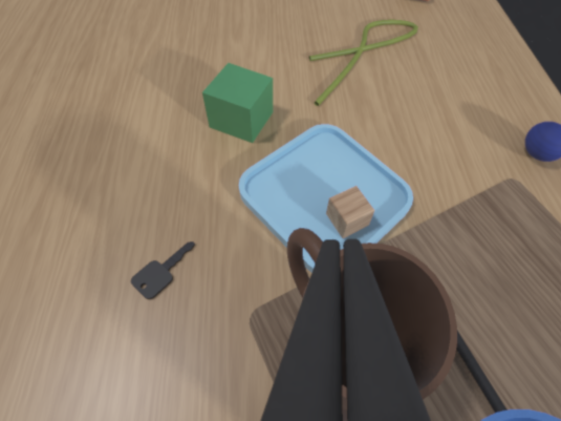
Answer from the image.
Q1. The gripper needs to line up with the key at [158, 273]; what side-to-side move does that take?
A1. left by 12.8 cm

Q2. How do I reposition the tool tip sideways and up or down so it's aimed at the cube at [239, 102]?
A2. left by 8.4 cm, up by 2.8 cm

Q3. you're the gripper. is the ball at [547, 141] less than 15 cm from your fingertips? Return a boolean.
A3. false

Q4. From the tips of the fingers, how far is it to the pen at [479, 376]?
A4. approx. 19.2 cm

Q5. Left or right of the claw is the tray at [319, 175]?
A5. left

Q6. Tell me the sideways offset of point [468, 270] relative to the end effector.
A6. right by 10.3 cm

